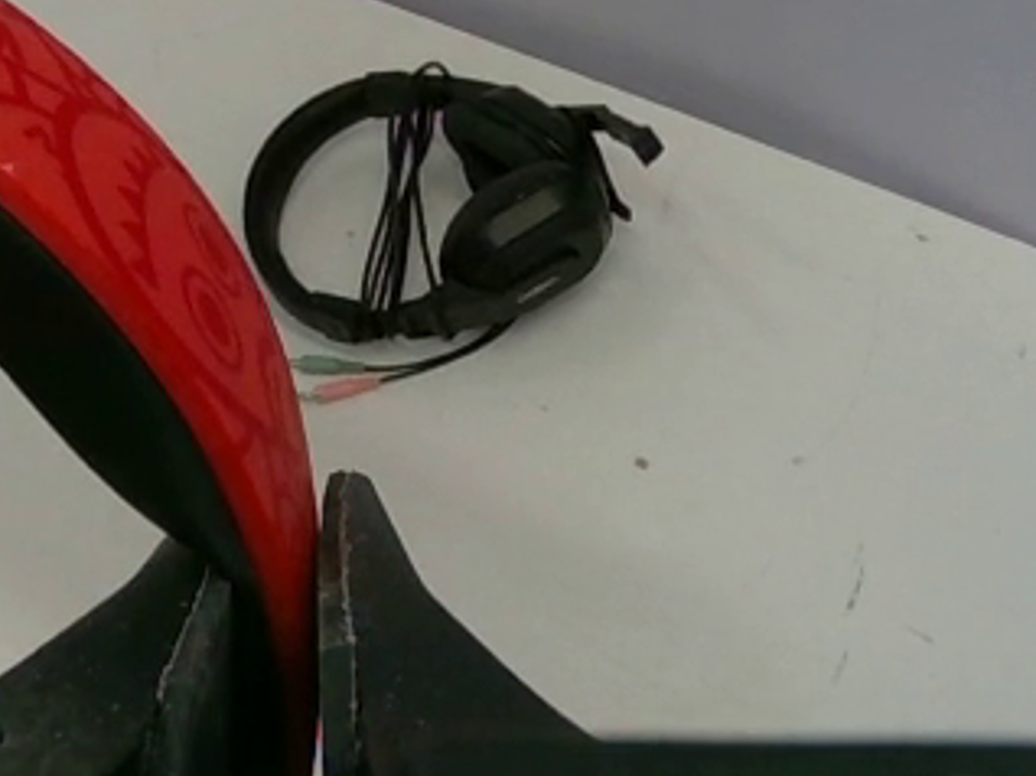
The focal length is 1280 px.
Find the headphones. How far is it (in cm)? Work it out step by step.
Pixel: (532, 229)
Endpoints: (244, 215), (615, 189)
Size in pixels = sqrt((615 - 244)**2 + (215 - 189)**2) = 372 px
True size ~ 19.7 cm
Distance from the camera = focal length * true size / size in pixels = 1280 * 19.7 / 372 = 67.8 cm
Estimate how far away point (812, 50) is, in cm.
66.3
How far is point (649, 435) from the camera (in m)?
0.626
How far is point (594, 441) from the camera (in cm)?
62.7
